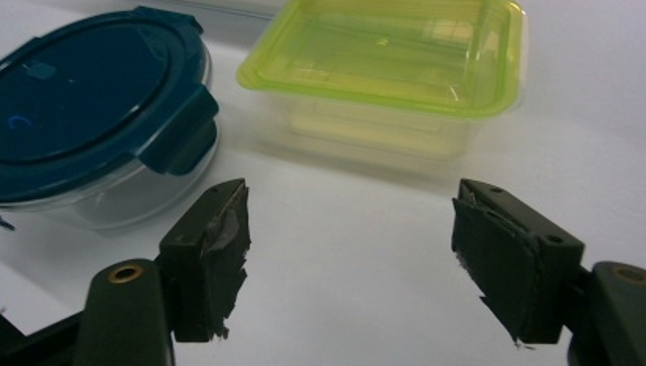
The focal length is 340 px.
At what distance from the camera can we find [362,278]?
0.177 m

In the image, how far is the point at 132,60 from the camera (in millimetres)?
192

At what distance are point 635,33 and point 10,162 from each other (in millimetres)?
399

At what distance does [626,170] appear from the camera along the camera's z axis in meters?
0.190

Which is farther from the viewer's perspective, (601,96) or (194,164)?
(601,96)

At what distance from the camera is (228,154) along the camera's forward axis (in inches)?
9.27

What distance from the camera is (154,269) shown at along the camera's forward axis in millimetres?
67

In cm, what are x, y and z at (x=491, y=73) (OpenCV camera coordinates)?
(9.1, -6.0, 18.5)

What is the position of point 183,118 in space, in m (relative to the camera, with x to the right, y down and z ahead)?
(-0.068, -0.032, 0.167)

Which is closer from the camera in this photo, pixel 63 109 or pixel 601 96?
pixel 63 109

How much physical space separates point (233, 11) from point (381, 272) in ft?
0.955

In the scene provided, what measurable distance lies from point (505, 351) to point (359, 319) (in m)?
0.065

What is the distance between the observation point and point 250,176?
22.3cm

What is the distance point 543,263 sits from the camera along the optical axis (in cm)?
6.6

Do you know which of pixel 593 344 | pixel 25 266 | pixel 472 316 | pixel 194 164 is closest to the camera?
pixel 593 344

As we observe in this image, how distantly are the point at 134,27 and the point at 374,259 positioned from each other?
0.204 metres

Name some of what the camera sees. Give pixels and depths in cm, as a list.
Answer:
- green box (382, 58): 26.8 cm
- blue-lidded container (77, 98): 18.0 cm

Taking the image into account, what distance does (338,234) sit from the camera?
0.192 m
